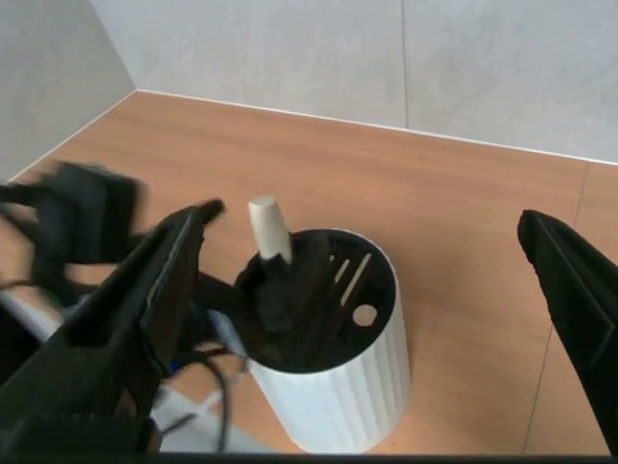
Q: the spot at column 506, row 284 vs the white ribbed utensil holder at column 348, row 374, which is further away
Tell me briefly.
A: The spot at column 506, row 284 is more distant.
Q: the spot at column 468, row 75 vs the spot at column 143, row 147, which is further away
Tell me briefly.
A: The spot at column 143, row 147 is more distant.
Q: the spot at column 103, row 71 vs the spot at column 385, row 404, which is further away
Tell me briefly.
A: The spot at column 103, row 71 is more distant.
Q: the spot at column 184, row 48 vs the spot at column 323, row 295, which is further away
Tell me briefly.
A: The spot at column 184, row 48 is more distant.
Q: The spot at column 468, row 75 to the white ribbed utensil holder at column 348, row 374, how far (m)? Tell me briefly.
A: Best guess: 0.562m.
